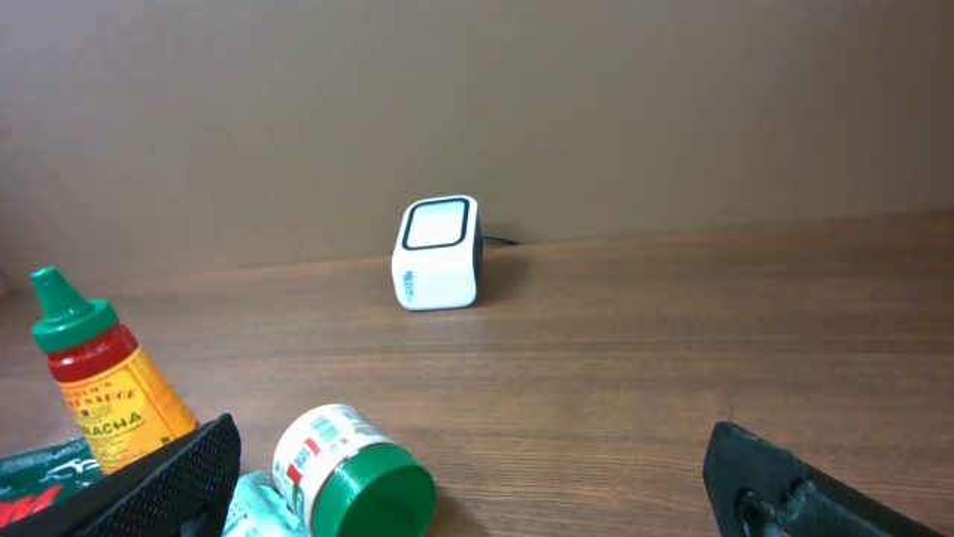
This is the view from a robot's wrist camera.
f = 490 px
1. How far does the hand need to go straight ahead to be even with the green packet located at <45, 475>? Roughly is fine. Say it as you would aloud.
nineteen centimetres
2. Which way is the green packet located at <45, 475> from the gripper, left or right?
left
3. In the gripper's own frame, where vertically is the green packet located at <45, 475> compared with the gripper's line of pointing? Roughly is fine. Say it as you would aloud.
twenty-two centimetres down
